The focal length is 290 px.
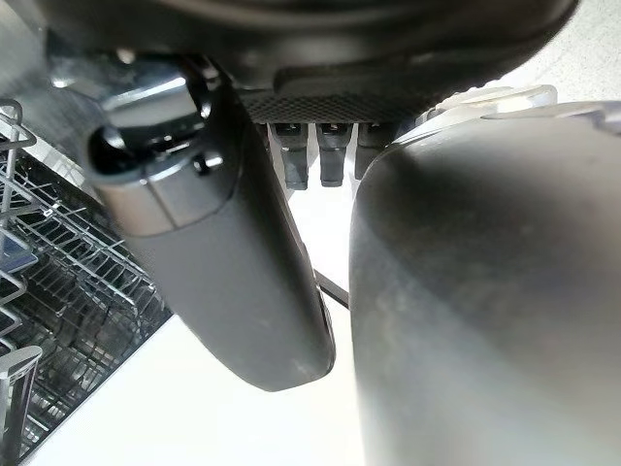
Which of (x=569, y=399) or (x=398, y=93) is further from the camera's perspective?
(x=398, y=93)

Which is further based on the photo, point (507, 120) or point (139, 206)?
point (507, 120)

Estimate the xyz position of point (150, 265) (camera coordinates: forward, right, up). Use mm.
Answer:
(50, -27, -4)

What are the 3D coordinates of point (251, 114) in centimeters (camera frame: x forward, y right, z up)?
(7.3, -1.5, 3.2)

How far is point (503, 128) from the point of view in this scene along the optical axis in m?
0.08

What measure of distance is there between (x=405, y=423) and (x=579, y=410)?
26mm

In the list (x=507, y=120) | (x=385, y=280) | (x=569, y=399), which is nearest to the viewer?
(x=569, y=399)

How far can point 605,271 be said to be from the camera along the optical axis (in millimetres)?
39

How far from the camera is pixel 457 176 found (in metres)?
0.07

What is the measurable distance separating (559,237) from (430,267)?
1.9cm

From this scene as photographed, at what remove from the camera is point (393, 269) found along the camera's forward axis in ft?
0.20

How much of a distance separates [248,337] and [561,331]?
0.05m

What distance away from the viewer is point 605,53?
0.55m

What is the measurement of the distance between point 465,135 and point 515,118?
0.049 ft

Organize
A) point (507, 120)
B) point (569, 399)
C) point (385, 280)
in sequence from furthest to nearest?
point (507, 120) > point (385, 280) > point (569, 399)

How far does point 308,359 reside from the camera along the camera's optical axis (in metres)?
0.07

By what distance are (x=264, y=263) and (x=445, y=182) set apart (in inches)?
1.86

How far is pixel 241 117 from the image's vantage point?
0.05 meters

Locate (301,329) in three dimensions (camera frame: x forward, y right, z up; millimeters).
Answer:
(65, -2, -19)

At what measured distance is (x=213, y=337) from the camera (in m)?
0.06

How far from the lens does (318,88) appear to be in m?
0.06

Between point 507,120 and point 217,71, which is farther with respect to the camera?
point 507,120
